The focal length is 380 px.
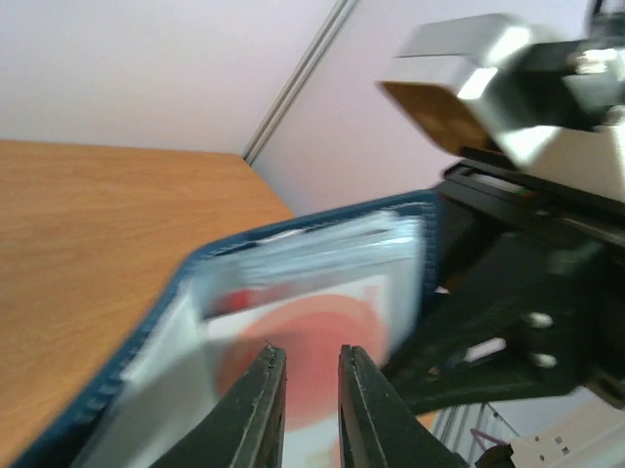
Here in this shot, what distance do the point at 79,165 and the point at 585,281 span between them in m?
0.65

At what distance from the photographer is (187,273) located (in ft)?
0.32

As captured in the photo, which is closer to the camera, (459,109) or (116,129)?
(459,109)

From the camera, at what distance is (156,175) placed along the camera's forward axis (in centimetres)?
68.3

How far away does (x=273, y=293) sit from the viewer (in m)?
0.11

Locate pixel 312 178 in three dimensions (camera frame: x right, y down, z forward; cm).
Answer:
(0.6, -12.3, 89.9)

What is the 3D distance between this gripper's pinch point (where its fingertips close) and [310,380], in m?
0.02

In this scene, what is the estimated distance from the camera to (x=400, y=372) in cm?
12.4

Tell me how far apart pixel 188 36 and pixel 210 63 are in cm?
7.3

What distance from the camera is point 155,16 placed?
559 mm

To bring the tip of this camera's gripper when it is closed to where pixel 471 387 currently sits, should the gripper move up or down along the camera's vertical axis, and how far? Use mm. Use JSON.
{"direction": "down", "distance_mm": 21}

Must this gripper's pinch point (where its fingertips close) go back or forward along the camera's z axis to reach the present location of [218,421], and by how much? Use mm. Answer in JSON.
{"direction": "back", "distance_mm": 36}

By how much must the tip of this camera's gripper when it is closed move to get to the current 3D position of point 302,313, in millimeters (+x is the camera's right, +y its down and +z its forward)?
(-3, -10, 15)

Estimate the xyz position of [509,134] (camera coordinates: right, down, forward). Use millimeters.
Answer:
(54, -26, 103)

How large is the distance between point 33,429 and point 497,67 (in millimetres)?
414

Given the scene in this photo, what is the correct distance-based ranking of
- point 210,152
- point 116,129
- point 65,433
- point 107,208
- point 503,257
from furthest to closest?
point 210,152 → point 116,129 → point 107,208 → point 503,257 → point 65,433

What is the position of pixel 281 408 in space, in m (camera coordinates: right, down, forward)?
(-0.006, 0.039, 0.084)

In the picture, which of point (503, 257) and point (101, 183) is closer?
point (503, 257)

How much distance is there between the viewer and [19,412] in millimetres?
321

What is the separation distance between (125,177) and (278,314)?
1.998ft

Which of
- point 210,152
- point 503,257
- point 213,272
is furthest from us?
point 210,152

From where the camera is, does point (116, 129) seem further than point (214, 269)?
Yes

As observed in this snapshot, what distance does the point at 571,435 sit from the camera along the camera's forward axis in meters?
0.40

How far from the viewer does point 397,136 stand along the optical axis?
2.579 ft

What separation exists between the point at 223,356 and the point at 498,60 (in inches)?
4.03

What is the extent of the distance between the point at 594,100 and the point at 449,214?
0.204 ft

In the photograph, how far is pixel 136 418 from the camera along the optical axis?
0.08 metres
